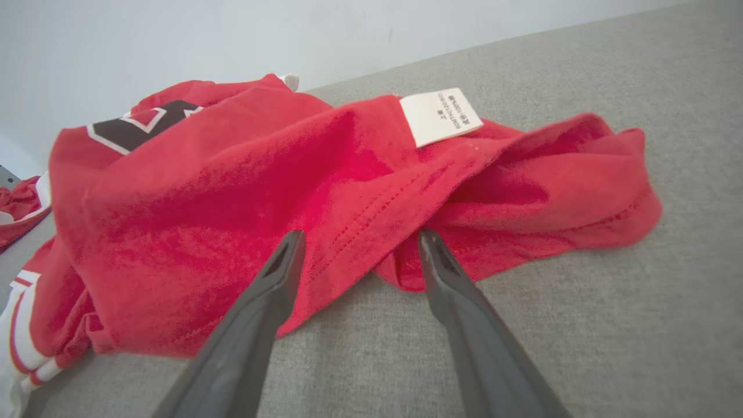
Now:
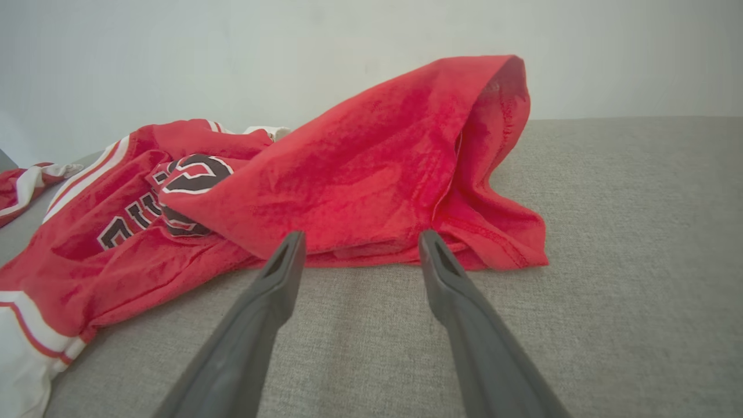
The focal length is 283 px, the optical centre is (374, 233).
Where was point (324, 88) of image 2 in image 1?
[321, 42]
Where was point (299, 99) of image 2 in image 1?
[295, 59]
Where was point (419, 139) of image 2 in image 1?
moved
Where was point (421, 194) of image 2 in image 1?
moved
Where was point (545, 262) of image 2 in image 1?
moved
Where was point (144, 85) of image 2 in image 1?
[135, 74]
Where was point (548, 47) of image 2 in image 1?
out of view
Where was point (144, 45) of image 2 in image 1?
[128, 31]
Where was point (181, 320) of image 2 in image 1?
hidden
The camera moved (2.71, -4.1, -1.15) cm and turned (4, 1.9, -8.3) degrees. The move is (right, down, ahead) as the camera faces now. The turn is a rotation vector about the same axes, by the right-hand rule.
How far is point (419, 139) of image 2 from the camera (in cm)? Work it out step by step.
In image 1: it moved, so can't triangulate
Estimated depth: about 16.7 cm
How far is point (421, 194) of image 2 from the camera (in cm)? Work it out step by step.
In image 1: it moved, so can't triangulate
Estimated depth: about 16.7 cm
